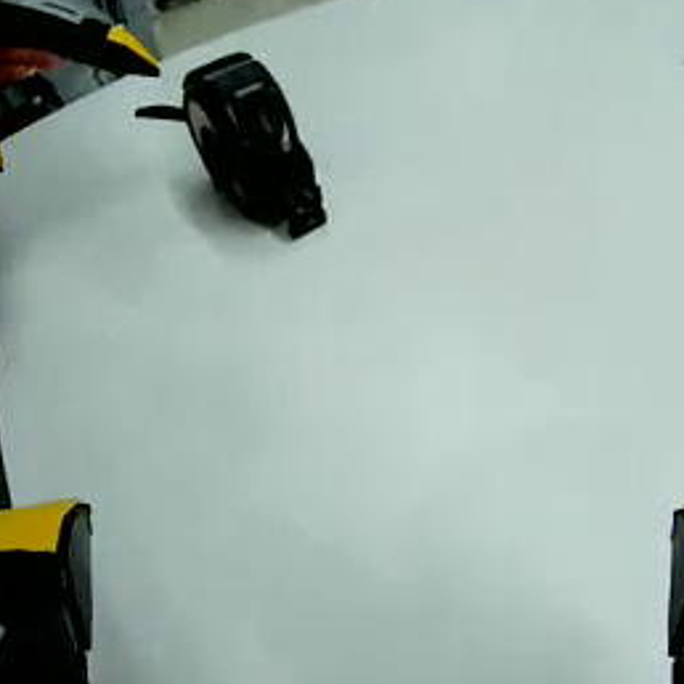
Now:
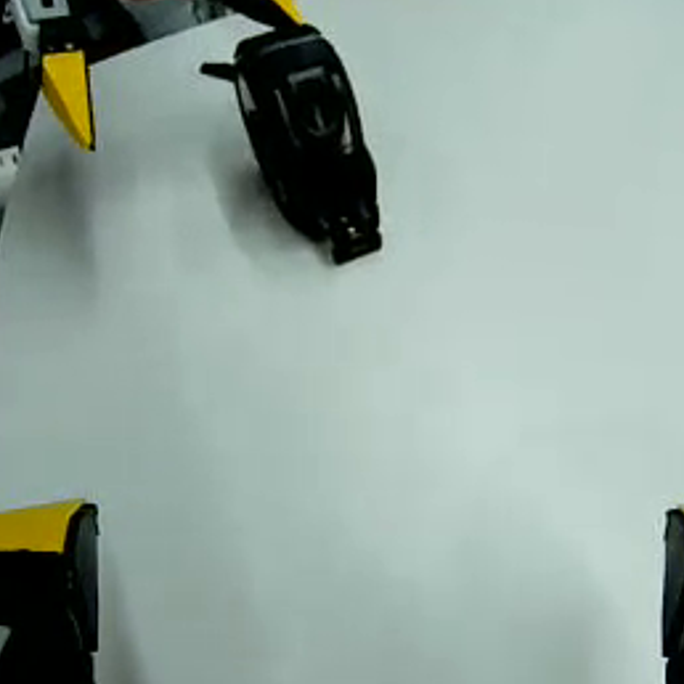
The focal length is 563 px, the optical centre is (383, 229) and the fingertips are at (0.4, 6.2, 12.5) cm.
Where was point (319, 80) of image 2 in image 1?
[260, 92]
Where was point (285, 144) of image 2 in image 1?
[236, 146]
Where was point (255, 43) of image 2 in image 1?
[200, 73]
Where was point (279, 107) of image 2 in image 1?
[230, 117]
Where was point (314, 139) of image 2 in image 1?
[261, 136]
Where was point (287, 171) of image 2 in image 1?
[239, 169]
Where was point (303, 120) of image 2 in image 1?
[251, 124]
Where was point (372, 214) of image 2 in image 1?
[315, 195]
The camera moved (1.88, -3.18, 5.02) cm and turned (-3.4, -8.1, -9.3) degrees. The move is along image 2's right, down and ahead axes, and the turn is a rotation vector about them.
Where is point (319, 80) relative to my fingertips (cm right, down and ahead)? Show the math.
In image 1: (260, 92)
Lens distortion: small
Corrected for the turn = (260, 92) rotated by (3.4, 8.1, 9.3) degrees = (366, 47)
Shift in x = 366 - 319 = 47 px
Pixels from centre = 366 - 383 = -17 px
Depth = (focal length * move right - pixels from centre * move ahead) / shift = (563 * 1.88 - (-17) * 5.02) / 47 = (1058.44 - (-85.34)) / 47 = 1143.78 / 47 = 24.3 cm
Right of the camera ~ -2.9 cm
Down from the camera ~ -6.6 cm
From the fingertips = (right, down, depth) - fingertips = (-2.9, -6.6, 24.3) - (0.4, 6.2, 12.5) = (-3.3, -12.8, 11.8) cm
Between the fingers? no
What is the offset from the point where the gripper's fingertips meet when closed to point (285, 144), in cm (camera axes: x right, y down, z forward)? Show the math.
In image 1: (236, 146)
Lens distortion: small
Corrected for the turn = (236, 146) rotated by (3.4, 8.1, 9.3) degrees = (335, 98)
Shift in x = 335 - 285 = 50 px
Pixels from centre = 335 - 383 = -48 px
Depth = (focal length * move right - pixels from centre * move ahead) / shift = (563 * 1.88 - (-48) * 5.02) / 50 = (1058.44 - (-240.96)) / 50 = 1299.4 / 50 = 26.0 cm
Right of the camera = (x - centre x) * depth / focal length = (285 - 383) * 26.0 / 563 = -4.5 cm
Down from the camera = (y - centre y) * depth / focal length = (144 - 229) * 26.0 / 563 = -3.9 cm
From the fingertips = (right, down, depth) - fingertips = (-4.5, -3.9, 26.0) - (0.4, 6.2, 12.5) = (-4.9, -10.1, 13.5) cm
Between the fingers? no
